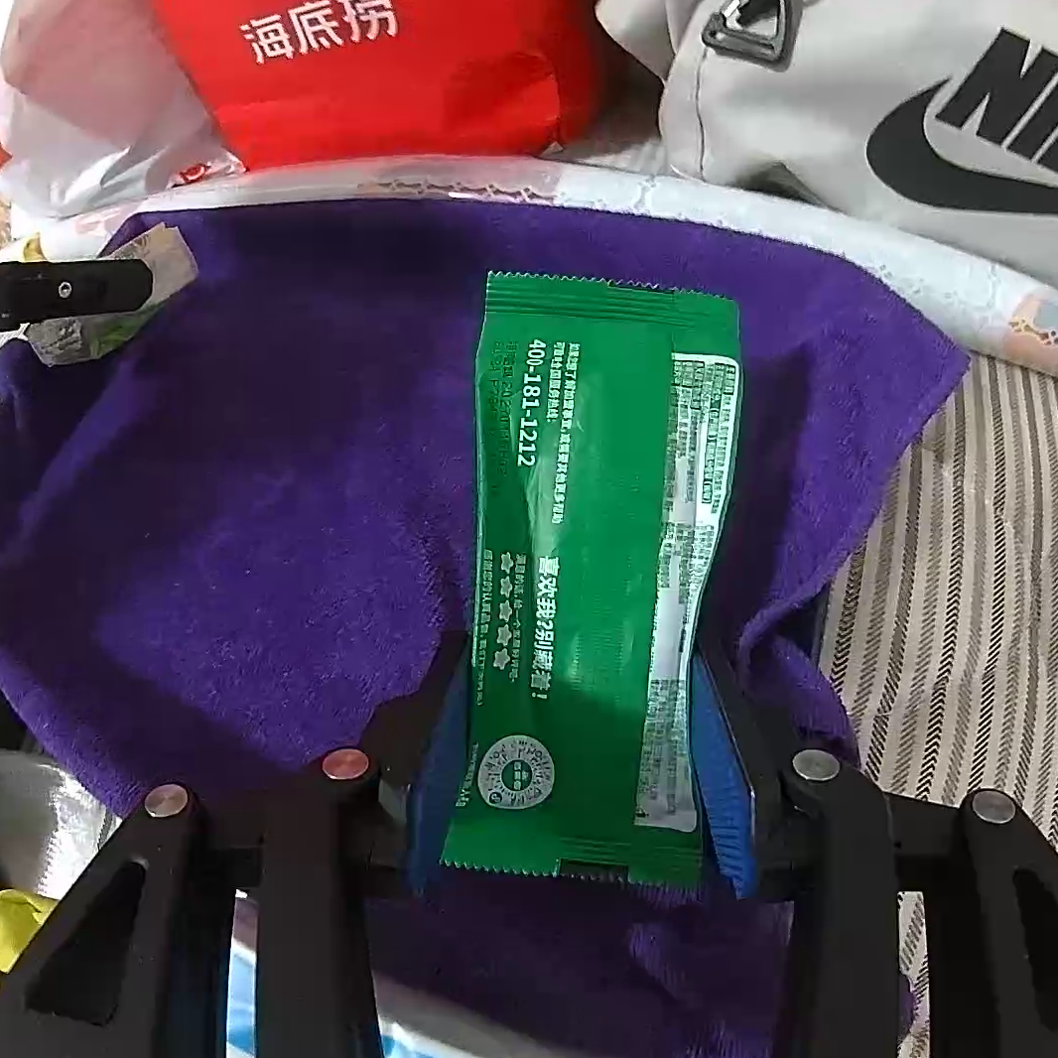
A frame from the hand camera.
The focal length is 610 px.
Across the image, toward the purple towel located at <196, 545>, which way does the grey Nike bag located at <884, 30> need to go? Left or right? Left
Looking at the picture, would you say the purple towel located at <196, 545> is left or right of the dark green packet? Left
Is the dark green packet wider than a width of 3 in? No
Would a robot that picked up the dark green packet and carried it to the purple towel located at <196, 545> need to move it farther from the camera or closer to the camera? Farther
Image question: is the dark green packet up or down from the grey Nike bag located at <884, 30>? Down
